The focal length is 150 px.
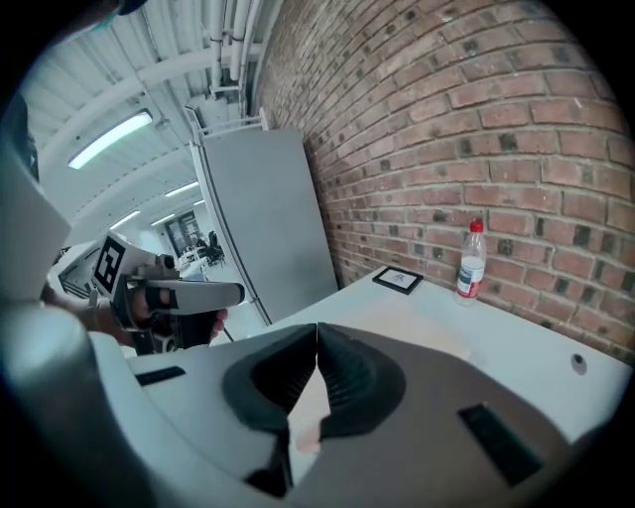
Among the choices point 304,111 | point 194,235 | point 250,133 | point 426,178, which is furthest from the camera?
point 194,235

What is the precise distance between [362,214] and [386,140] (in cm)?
31.8

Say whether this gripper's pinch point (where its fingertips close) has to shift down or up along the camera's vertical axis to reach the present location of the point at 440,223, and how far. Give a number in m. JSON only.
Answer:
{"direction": "up", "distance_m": 0.133}

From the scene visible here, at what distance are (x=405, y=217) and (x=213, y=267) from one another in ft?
16.97

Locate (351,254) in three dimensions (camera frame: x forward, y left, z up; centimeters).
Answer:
(84.0, -19.7, -1.9)

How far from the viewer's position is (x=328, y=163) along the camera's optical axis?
70.3 centimetres

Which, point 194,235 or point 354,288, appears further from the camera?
point 194,235

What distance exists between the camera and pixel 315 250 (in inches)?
34.17

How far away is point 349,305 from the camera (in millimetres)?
479

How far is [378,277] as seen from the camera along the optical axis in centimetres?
55.4

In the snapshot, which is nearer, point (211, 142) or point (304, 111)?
point (211, 142)

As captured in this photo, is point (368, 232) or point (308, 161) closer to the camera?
point (368, 232)

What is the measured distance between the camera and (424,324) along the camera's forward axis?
32.3cm

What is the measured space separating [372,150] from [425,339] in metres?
0.61

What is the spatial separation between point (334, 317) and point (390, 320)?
167 mm

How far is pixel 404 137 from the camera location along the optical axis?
0.34 metres

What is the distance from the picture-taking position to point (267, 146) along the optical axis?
638 mm

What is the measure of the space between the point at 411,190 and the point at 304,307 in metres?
0.83

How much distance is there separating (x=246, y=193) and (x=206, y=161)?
247 mm

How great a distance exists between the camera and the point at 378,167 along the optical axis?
18.72 inches

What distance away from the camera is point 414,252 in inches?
18.83

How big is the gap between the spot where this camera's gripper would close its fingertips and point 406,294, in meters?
0.46

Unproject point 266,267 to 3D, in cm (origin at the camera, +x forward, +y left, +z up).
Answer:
(75.9, 26.5, -8.5)

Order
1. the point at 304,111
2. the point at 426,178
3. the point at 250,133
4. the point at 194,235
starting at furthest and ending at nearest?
the point at 194,235 > the point at 304,111 > the point at 250,133 > the point at 426,178

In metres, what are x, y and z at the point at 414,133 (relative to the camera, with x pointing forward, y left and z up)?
(0.314, -0.273, 0.332)

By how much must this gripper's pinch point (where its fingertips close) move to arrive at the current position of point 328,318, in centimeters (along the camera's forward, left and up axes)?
(34.0, -4.4, -16.0)

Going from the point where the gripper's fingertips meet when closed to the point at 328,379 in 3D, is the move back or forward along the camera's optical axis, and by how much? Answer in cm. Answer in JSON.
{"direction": "back", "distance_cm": 1.9}
